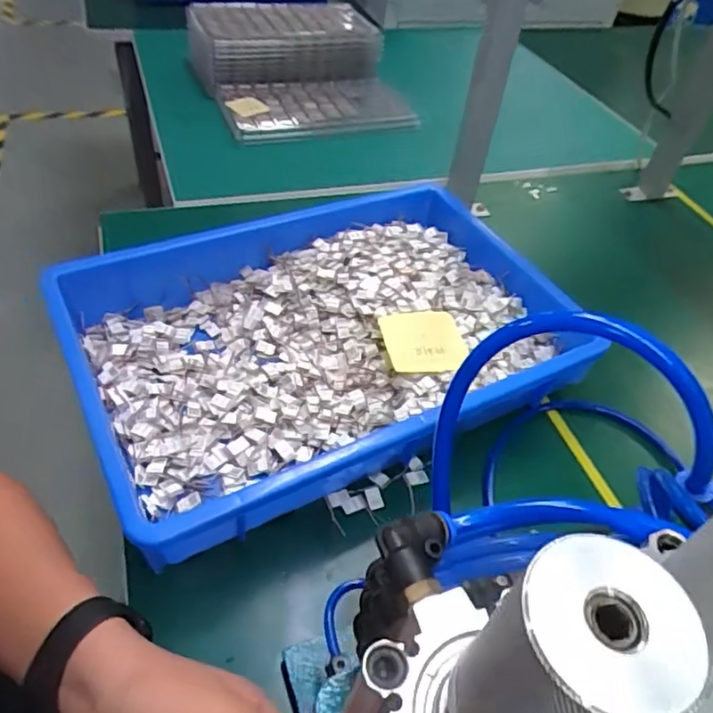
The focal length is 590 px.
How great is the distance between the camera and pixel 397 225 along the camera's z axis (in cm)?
67.9

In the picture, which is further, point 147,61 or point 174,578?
point 147,61

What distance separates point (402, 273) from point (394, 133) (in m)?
0.398

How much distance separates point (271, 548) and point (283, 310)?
0.246 meters

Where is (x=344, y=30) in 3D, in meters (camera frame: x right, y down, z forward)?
(-0.019, -0.525, 0.949)

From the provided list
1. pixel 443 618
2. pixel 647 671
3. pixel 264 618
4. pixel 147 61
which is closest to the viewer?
pixel 647 671

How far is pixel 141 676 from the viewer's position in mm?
311

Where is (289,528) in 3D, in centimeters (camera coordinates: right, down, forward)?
(-5.4, 13.7, 47.0)

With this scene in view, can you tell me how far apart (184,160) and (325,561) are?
4.014 ft

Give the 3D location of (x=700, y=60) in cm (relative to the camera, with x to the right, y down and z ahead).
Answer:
(50.5, -43.6, 86.6)

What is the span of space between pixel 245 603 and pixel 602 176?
0.821 meters

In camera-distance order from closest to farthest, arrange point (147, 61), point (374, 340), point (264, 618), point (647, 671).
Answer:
point (647, 671) → point (264, 618) → point (374, 340) → point (147, 61)

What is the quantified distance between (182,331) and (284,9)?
70.9 centimetres

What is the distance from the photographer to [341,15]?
0.963 m

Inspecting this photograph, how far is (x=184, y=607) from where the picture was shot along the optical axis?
421mm

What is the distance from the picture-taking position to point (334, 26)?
95.9cm

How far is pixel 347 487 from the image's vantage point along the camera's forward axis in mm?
490

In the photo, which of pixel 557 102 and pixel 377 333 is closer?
pixel 377 333

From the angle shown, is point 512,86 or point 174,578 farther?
point 512,86

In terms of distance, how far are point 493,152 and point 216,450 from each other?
1.167 m

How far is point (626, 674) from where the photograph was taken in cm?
8.9

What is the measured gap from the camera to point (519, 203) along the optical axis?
877mm

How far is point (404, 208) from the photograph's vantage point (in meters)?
0.683
